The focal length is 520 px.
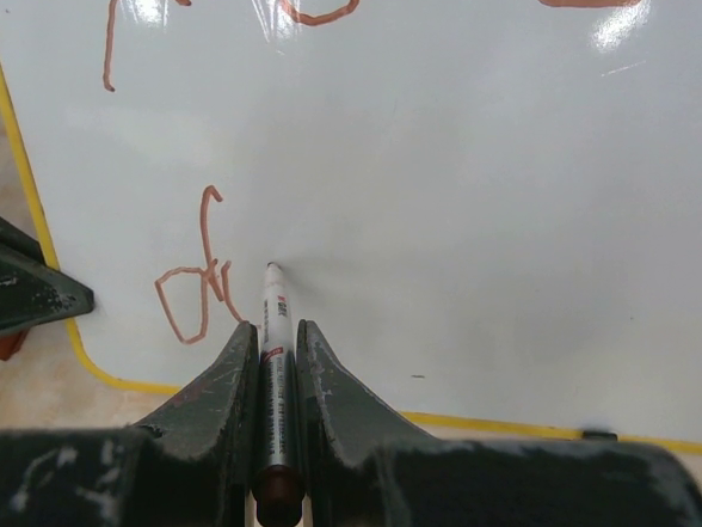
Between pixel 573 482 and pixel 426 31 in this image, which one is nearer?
pixel 573 482

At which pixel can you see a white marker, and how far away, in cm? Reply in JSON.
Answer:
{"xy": [273, 319], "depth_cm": 15.3}

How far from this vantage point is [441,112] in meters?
0.182

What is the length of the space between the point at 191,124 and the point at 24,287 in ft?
0.380

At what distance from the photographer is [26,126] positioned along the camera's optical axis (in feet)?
0.650

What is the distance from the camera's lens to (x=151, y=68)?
0.602 ft

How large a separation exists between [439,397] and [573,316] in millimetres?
68

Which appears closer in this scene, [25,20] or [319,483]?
[319,483]

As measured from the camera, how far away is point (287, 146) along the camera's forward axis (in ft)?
0.634

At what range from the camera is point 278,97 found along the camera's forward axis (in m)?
0.185

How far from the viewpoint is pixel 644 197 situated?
7.44 inches

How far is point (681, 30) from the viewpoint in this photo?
0.164 metres

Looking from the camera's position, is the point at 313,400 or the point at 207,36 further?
the point at 207,36

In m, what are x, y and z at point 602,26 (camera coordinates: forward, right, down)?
(0.165, 0.076, -0.072)

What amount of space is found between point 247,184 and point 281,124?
0.093ft

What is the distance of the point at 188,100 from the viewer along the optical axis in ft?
0.618

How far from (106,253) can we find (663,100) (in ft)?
0.727

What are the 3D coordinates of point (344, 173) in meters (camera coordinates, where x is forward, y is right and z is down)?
(0.196, -0.003, -0.034)
